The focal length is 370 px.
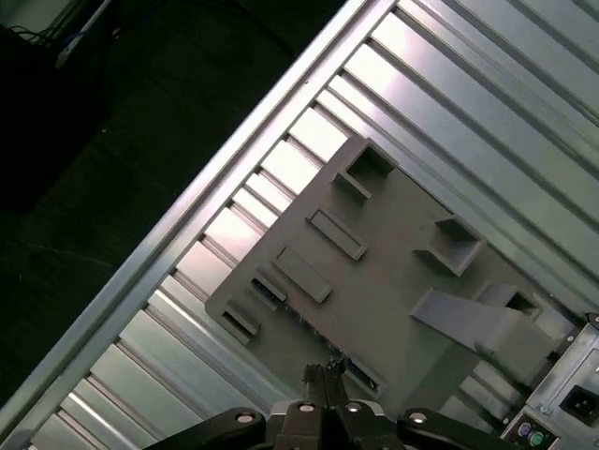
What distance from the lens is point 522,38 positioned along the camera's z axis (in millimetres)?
345

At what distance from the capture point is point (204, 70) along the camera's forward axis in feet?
3.71

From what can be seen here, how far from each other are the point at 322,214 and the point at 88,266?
1020 millimetres

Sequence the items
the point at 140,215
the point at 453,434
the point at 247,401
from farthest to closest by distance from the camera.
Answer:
the point at 140,215 > the point at 247,401 > the point at 453,434

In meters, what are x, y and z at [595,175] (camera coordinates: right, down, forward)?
(0.276, -0.050, 0.340)

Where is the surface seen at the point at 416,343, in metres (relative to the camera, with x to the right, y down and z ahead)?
(0.104, 0.100, 0.325)

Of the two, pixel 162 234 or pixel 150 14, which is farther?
pixel 150 14

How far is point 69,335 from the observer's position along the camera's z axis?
0.33 metres

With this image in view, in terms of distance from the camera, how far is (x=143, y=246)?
33.3cm

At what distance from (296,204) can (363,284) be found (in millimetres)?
92

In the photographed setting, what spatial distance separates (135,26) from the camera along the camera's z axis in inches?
44.97

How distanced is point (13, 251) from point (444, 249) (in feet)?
4.11

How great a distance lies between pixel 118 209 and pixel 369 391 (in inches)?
40.29

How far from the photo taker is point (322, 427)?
0.348 feet

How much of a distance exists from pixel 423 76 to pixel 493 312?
0.23 m

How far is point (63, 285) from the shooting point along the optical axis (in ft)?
3.60

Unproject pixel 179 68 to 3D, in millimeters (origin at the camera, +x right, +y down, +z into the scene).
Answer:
(-365, -494, 1132)

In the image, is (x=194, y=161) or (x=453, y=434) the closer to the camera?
(x=453, y=434)

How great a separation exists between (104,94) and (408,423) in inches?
50.81

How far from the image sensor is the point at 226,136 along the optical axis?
3.658ft

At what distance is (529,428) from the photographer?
0.30 meters

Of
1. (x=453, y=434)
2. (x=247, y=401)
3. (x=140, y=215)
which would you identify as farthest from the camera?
(x=140, y=215)
